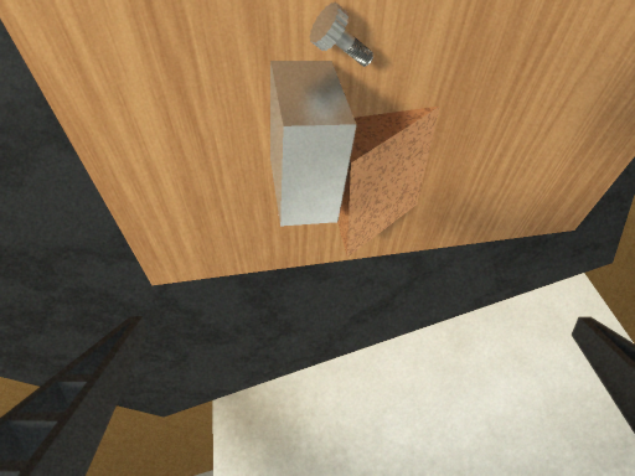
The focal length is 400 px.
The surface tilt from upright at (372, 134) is 0°.
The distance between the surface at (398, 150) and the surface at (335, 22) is 3.3 in.
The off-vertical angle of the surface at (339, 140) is 90°.
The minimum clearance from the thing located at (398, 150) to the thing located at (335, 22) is 1.4 in.
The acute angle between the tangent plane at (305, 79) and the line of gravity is 0°.
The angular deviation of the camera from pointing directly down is 52°.
